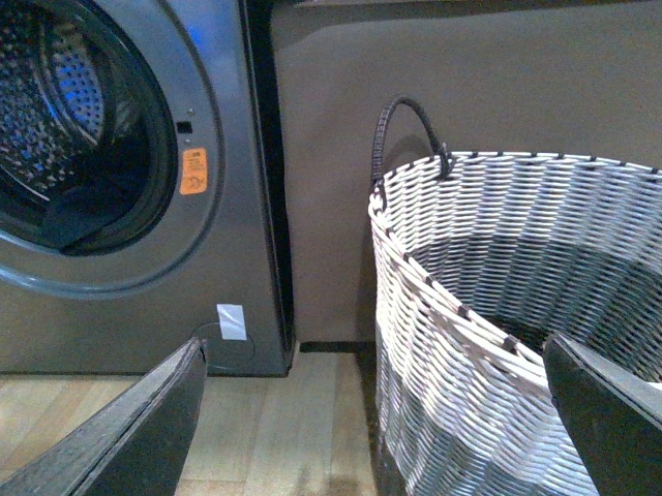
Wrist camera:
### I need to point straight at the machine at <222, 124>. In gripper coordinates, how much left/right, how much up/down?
left: 13.3 cm; down: 3.8 cm

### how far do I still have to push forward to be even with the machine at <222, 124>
about 40.3 cm

